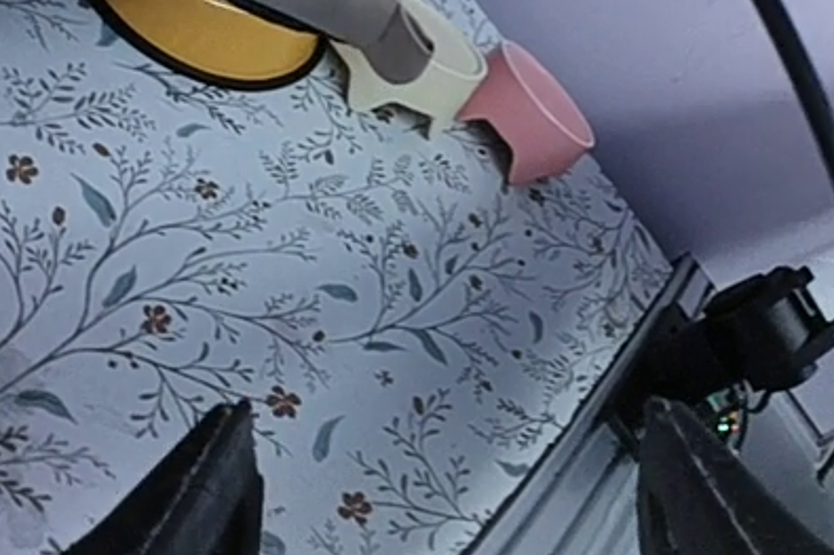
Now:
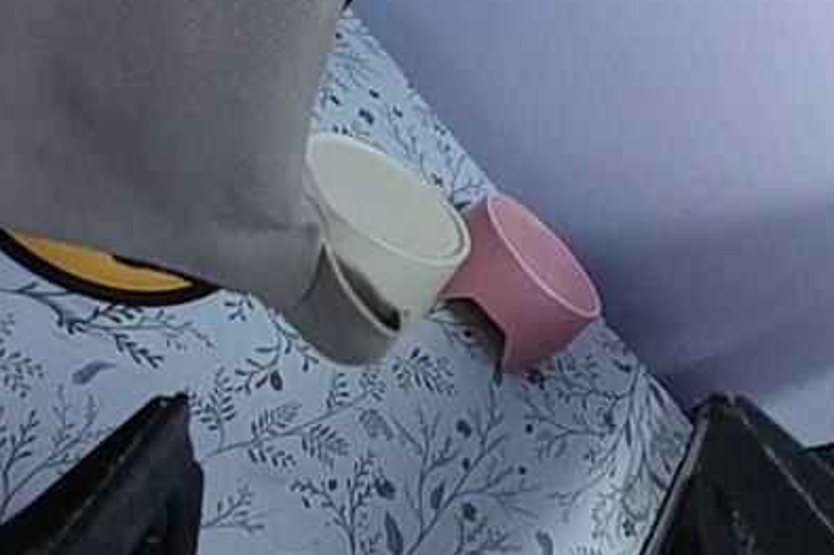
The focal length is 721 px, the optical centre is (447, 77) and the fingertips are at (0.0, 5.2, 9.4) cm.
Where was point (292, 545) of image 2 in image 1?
[336, 276]
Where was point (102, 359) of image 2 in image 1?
[198, 122]
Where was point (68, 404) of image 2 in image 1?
[173, 149]
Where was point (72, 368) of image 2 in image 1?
[177, 125]
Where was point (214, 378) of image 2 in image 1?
[282, 147]
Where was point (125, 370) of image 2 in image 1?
[216, 132]
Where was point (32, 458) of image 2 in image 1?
[146, 184]
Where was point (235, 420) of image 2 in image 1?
[297, 180]
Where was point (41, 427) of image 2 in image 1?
[153, 163]
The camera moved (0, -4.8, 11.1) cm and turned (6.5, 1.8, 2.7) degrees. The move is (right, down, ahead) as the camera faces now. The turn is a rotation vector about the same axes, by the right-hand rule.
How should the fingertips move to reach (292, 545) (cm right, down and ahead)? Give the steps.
Match in image 1: (336, 276)
Lens distortion: too large to triangulate
Depth by eye ≈ 27.0 cm
Right of the camera ≈ -6.9 cm
Down from the camera ≈ 20.9 cm
Offset = (right, down, depth) − fingertips = (-6.9, 20.9, 27.0) − (0.0, 5.2, 9.4) = (-6.9, 15.7, 17.6) cm
Between the fingers? no
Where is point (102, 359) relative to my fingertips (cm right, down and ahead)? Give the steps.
Match in image 1: (198, 122)
Lens distortion: too large to triangulate
Depth by eye ≈ 27.9 cm
Right of the camera ≈ -15.4 cm
Down from the camera ≈ 12.6 cm
Offset = (right, down, depth) − fingertips = (-15.4, 12.6, 27.9) − (0.0, 5.2, 9.4) = (-15.4, 7.4, 18.5) cm
Between the fingers? no
